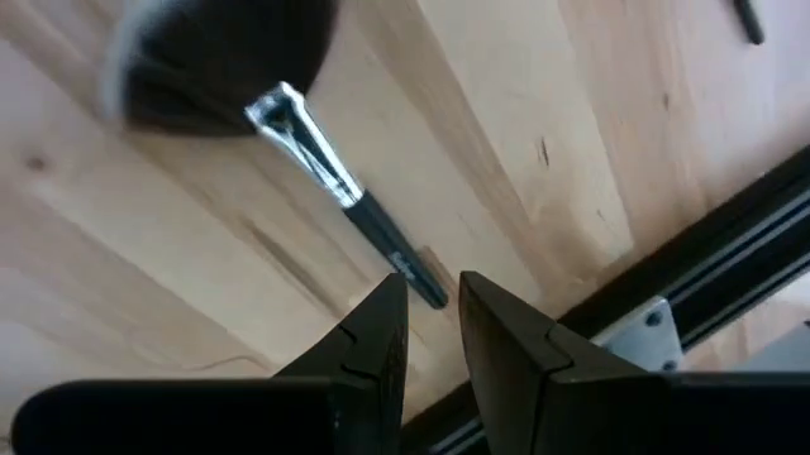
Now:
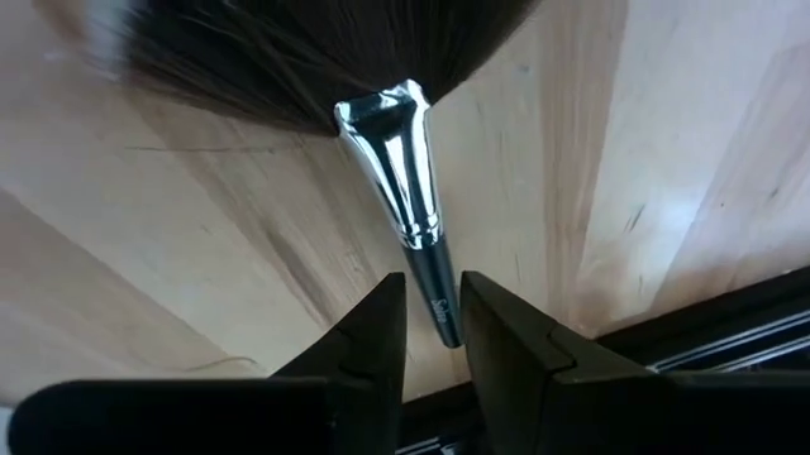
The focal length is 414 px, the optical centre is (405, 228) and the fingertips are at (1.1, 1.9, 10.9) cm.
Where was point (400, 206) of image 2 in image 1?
[320, 173]
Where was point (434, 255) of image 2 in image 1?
[369, 212]
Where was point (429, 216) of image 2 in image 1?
[343, 176]
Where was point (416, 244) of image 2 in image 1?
[347, 202]
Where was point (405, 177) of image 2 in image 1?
[312, 149]
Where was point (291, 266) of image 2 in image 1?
[278, 255]
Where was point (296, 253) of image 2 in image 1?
[277, 242]
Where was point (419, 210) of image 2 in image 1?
[333, 173]
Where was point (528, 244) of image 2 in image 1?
[460, 198]
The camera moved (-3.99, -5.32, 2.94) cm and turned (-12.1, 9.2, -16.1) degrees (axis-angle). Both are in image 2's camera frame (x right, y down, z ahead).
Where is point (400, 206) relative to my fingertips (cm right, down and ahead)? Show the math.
Same point in image 1: (320, 173)
Lens distortion: small
Corrected for the turn = (320, 173) rotated by (12.1, -9.2, 16.1) degrees = (275, 42)
Disparity in y = 42 - 206 = -164 px
Pixels from centre = 42 - 228 = -186 px
Depth = (focal length · move down - pixels from centre · move ahead) / disparity = (414 · (-5.32) - (-186) · 2.94) / (-164) = (-2202.48 - (-546.84)) / (-164) = -1655.64 / (-164) = 10.1 cm
Right of the camera = (x - centre x) · depth / focal length = (400 - 405) · 10.1 / 414 = -0.1 cm
Down from the camera = (y - centre y) · depth / focal length = (206 - 228) · 10.1 / 414 = -0.5 cm
From the fingertips = (right, down, depth) - fingertips = (-0.1, -0.5, 10.1) - (1.1, 1.9, 10.9) = (-1.2, -2.4, -0.8) cm
Between the fingers? no
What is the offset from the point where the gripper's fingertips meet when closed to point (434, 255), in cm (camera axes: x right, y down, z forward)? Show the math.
Same point in image 1: (369, 212)
Lens distortion: small
Corrected for the turn = (369, 212) rotated by (12.1, -9.2, 16.1) degrees = (318, 102)
Disparity in y = 102 - 255 = -153 px
Pixels from centre = 102 - 228 = -126 px
Depth = (focal length · move down - pixels from centre · move ahead) / disparity = (414 · (-5.32) - (-126) · 2.94) / (-153) = (-2202.48 - (-370.44)) / (-153) = -1832.04 / (-153) = 12.0 cm
Right of the camera = (x - centre x) · depth / focal length = (434 - 405) · 12.0 / 414 = 0.8 cm
Down from the camera = (y - centre y) · depth / focal length = (255 - 228) · 12.0 / 414 = 0.8 cm
From the fingertips = (right, down, depth) - fingertips = (0.8, 0.8, 12.0) - (1.1, 1.9, 10.9) = (-0.3, -1.1, 1.1) cm
Between the fingers? maybe
